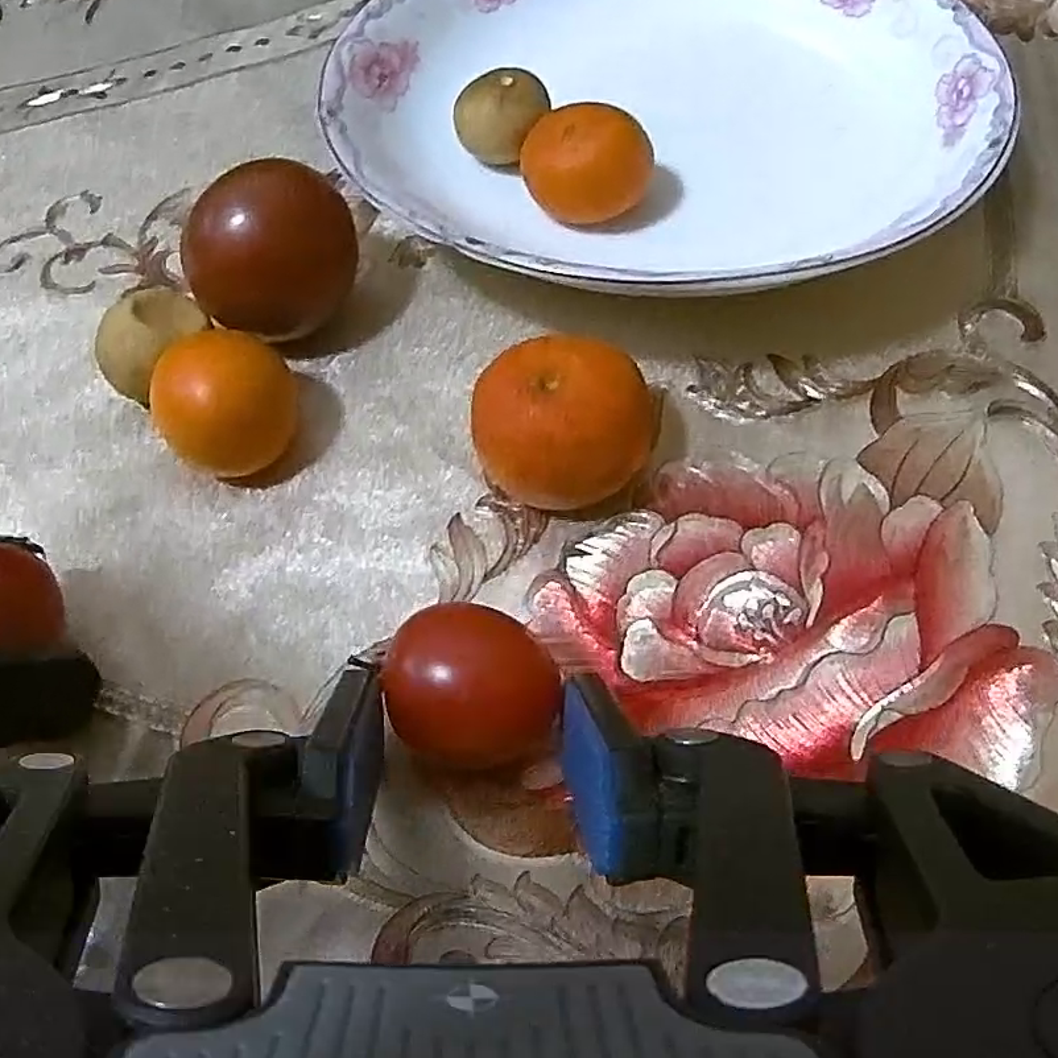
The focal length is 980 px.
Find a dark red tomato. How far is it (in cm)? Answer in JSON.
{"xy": [468, 681], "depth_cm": 13.2}
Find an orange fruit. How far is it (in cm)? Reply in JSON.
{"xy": [563, 413], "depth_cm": 17.4}
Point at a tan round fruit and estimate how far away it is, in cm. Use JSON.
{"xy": [497, 110], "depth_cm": 22.9}
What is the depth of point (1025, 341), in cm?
20.0
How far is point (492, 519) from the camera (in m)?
0.19
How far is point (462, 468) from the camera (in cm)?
20.1
